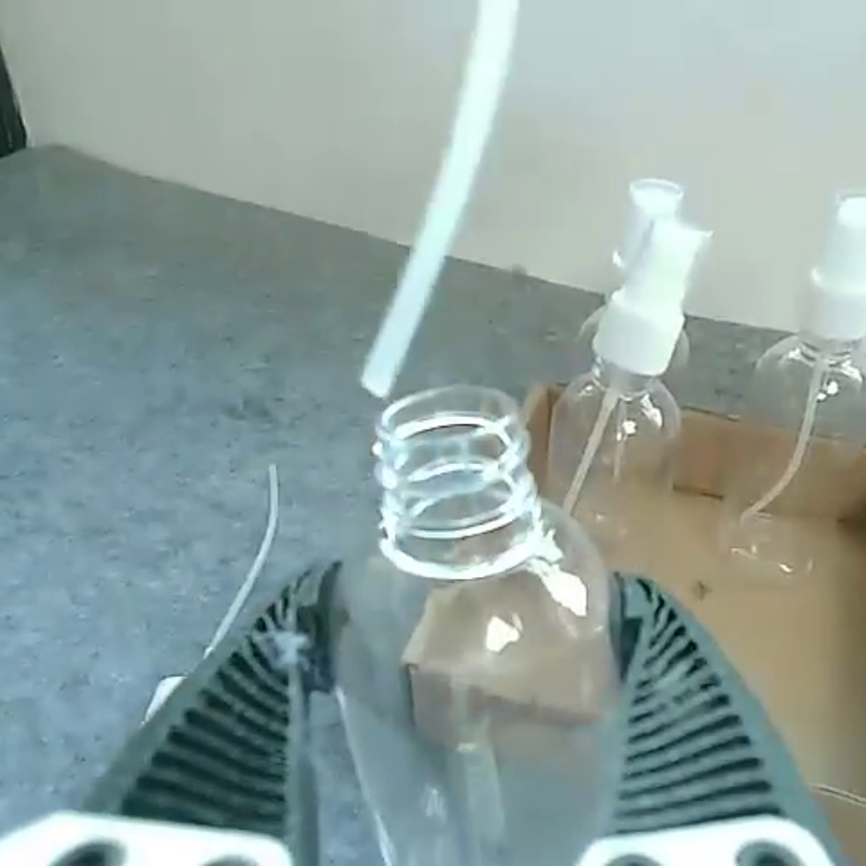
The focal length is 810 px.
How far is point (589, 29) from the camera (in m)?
0.425
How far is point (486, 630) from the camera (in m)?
0.105
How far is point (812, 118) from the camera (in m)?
0.398
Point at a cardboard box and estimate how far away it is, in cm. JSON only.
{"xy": [841, 648], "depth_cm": 28.8}
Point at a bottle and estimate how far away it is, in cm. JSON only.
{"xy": [477, 668], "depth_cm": 10.5}
